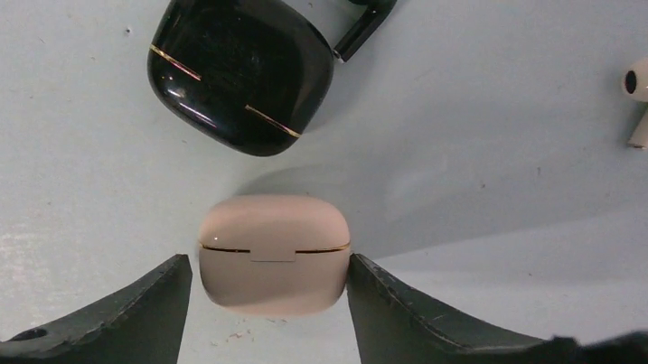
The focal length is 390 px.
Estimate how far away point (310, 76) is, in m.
0.115
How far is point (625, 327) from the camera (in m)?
0.161
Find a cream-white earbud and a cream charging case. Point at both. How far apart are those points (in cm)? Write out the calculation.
Cream-white earbud: pixel (631, 83), depth ≈ 12.6 cm
Cream charging case: pixel (275, 238), depth ≈ 13.0 cm
Gap across the image ≈ 12.7 cm
Depth gap = 13.0 - 12.6 = 0.4 cm
Distance = √(gap across the image² + depth gap²) = √(12.7² + 0.4²) = 12.7 cm
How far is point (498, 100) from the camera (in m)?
0.133
